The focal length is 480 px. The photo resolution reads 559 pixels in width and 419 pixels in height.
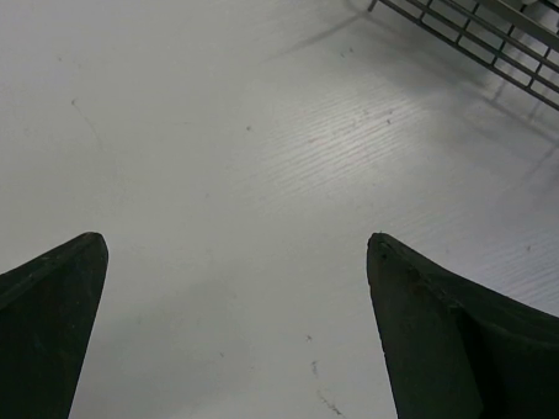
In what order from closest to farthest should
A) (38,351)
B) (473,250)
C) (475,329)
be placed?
1. (475,329)
2. (38,351)
3. (473,250)

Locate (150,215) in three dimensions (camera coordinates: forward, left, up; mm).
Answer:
(329, 89, -4)

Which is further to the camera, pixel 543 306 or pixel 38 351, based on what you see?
pixel 543 306

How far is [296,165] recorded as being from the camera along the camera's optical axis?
339 millimetres

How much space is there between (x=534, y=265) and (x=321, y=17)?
0.770 feet

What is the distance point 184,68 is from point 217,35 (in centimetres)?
3.3

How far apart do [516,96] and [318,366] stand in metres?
0.24

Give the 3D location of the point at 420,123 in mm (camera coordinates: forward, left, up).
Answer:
(348, -100, 61)

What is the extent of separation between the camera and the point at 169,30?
32.8cm

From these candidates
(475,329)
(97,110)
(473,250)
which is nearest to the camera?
(475,329)

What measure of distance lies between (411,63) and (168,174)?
0.19 m

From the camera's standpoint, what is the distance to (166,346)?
1.084 ft

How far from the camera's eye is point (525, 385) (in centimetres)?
6.7

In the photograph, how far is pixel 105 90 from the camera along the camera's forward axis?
0.32 meters

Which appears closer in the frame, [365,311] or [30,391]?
[30,391]

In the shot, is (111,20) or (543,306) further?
(543,306)

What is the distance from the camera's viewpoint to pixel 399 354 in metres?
0.12

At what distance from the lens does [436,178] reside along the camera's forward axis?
349 mm

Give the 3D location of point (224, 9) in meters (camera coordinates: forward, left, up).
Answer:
(0.332, 0.039, 0.141)

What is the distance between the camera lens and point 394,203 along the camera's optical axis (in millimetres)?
346

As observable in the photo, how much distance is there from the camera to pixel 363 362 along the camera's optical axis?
13.57 inches

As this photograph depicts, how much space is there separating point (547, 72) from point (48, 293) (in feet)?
1.22

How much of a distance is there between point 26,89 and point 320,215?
222 mm
